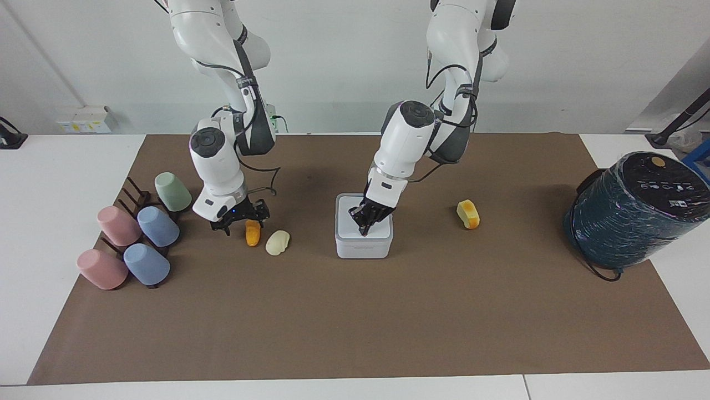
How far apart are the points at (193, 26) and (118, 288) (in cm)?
67.1
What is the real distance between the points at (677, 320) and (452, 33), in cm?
92.6
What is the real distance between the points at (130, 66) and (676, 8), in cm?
257.3
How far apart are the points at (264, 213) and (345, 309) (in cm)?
33.2
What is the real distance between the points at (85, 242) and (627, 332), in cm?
147.1
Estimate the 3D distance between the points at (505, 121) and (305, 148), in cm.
142.0
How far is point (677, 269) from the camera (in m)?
0.967
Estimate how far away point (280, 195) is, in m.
1.077
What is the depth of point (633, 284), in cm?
93.3
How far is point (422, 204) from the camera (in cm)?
107.1
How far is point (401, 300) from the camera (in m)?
0.888
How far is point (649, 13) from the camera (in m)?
1.561
